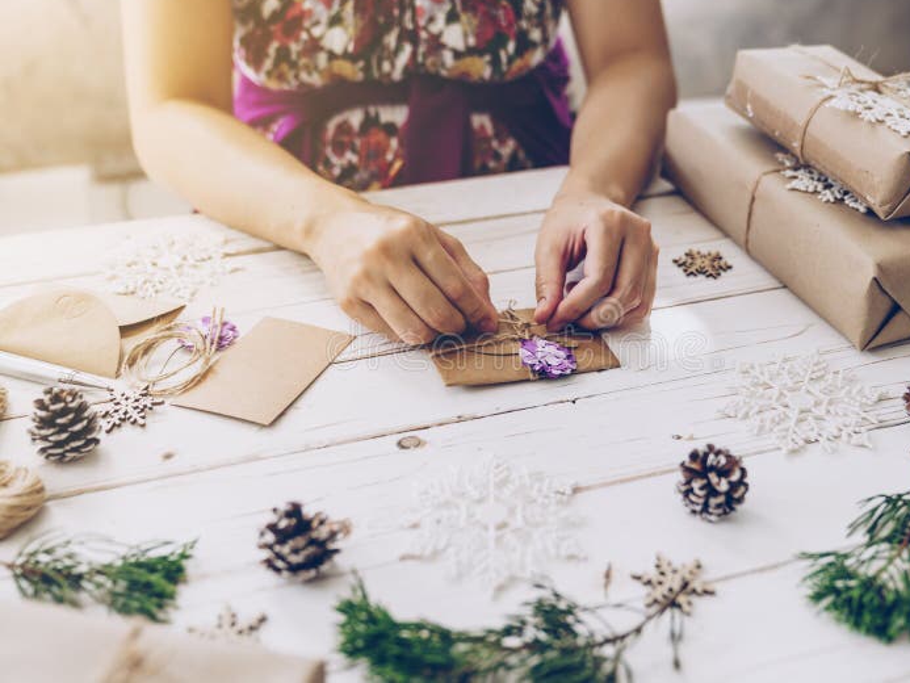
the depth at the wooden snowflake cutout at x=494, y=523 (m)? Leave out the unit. 0.692
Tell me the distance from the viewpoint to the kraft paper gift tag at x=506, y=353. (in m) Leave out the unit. 0.811
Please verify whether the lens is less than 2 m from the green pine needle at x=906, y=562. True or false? True
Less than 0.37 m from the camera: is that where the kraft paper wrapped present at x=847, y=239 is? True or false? False
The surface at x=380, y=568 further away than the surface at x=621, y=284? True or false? False
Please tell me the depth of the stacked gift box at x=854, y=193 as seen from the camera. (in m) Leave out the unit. 0.843
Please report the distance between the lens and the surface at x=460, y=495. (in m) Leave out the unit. 0.707
